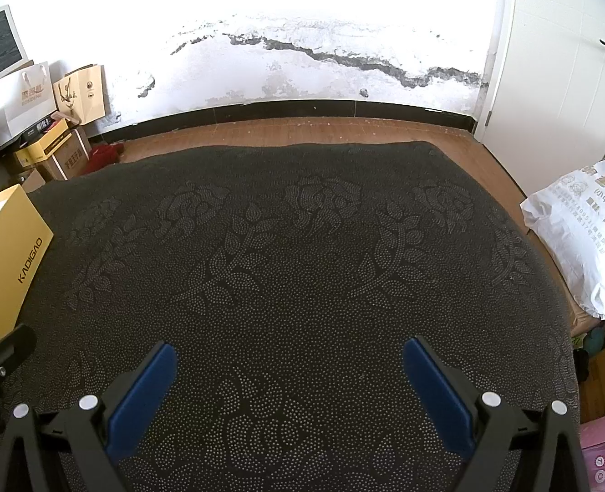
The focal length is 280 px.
- For this image, determine the depth of the point at (442, 458). Answer in millimetres. Return JSON.
- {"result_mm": 148}
- Say the depth of the point at (252, 310). Answer in millimetres. Return JSON.
- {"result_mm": 238}
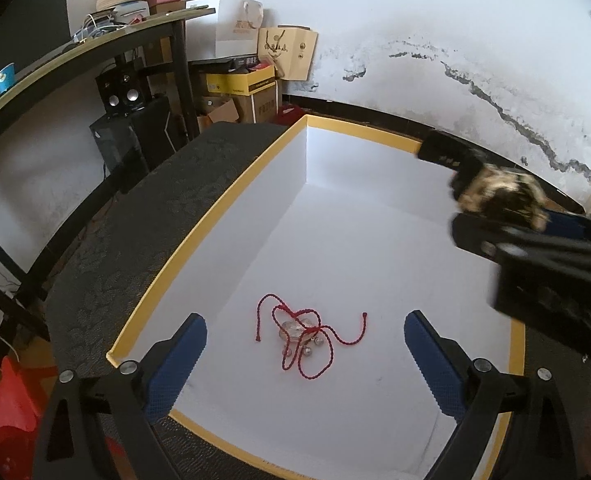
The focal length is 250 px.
- For this image, determine the depth of the point at (350, 32). Answer in millimetres. Return JSON.
- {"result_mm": 1061}
- Say the depth of the point at (155, 79). Answer in millimetres. Return JSON.
- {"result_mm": 935}
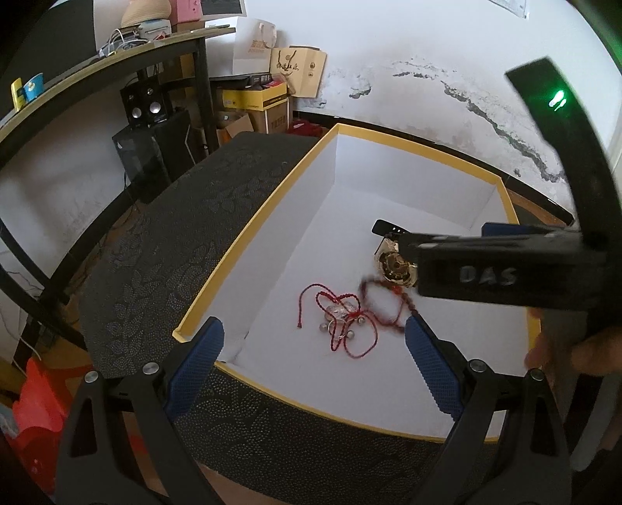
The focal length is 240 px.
- For this image, determine the depth of the point at (246, 341). Answer in millimetres. Return JSON.
- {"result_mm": 217}
- Say the depth of the point at (198, 119). Answer in millimetres. Return JSON.
- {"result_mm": 838}
